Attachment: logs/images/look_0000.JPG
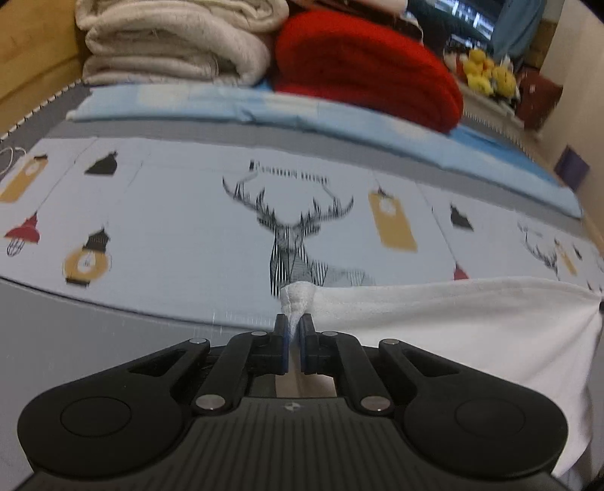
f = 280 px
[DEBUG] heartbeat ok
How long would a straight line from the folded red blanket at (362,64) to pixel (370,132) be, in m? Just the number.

0.202

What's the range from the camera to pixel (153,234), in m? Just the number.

0.300

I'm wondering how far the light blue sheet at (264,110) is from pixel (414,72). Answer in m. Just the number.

0.417

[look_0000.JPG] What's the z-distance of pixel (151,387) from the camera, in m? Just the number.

0.061

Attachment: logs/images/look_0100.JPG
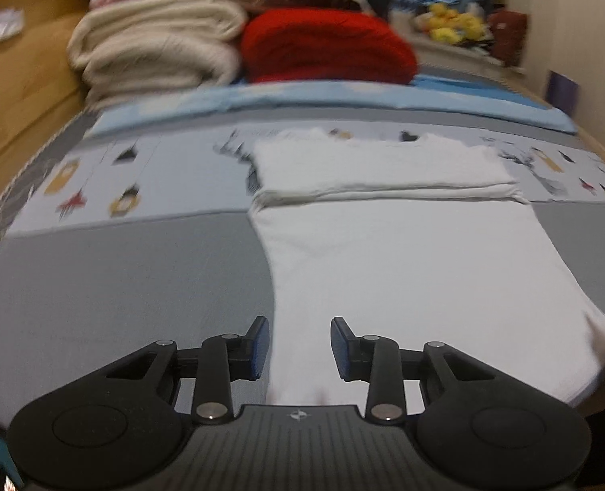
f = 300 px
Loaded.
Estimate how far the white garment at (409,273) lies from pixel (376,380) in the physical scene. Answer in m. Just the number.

0.279

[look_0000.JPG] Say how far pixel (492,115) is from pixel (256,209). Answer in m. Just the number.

1.506

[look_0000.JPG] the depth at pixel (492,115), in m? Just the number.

1.109

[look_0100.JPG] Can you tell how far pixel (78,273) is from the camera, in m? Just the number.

0.328

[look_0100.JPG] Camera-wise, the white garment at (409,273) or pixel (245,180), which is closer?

white garment at (409,273)

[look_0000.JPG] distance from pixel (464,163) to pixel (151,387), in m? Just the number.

0.792

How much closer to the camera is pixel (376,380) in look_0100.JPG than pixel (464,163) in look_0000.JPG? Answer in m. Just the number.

0.550

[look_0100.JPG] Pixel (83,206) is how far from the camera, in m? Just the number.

0.429

